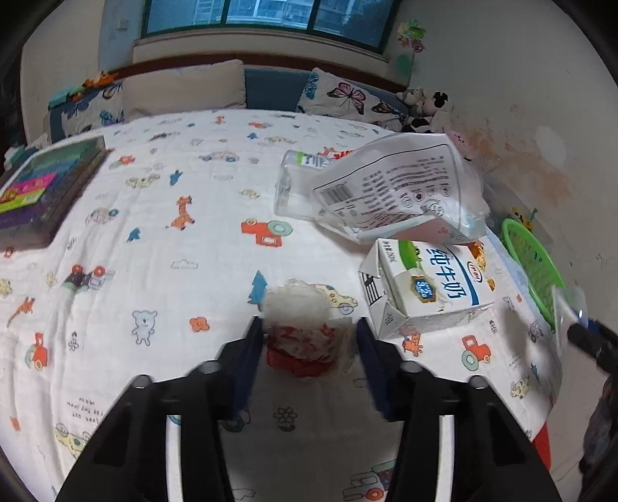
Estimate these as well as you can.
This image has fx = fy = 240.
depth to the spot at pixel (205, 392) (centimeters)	6
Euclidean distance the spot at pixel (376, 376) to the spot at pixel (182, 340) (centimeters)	12
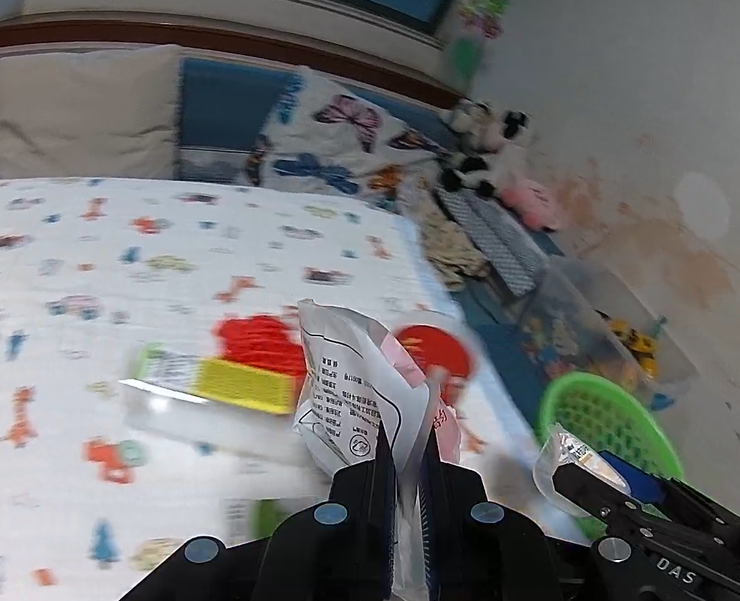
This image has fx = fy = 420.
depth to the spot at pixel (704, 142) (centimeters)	78
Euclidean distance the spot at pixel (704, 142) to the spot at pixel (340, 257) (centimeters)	103
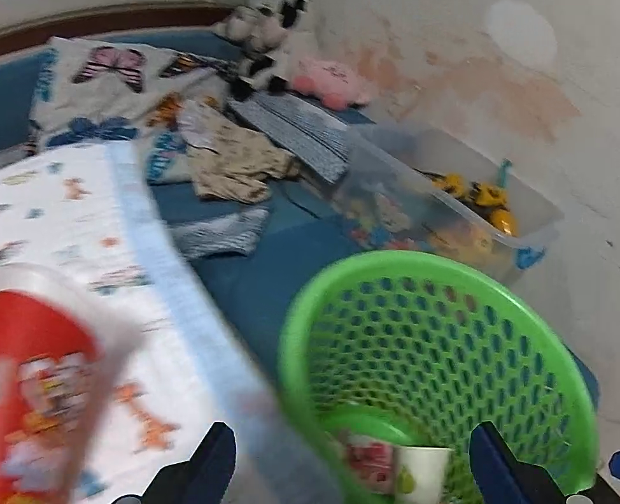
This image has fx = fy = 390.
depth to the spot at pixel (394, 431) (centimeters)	46
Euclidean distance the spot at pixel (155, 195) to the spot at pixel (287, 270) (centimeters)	41
